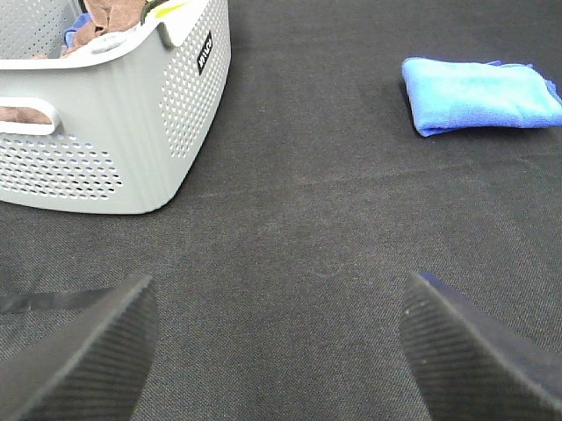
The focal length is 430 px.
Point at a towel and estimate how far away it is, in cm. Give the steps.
Pixel: (478, 94)
Opposite edges: (408, 98), (555, 86)
Size in the image = sqrt((555 - 408)^2 + (98 - 86)^2) = 147 px
Actual size ≈ 17.3 cm
Depth = focal length * actual size / size in the image = 430 * 17.3 / 147 = 50.6 cm
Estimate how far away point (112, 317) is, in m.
0.092
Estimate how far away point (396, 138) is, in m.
0.526
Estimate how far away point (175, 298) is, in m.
0.388
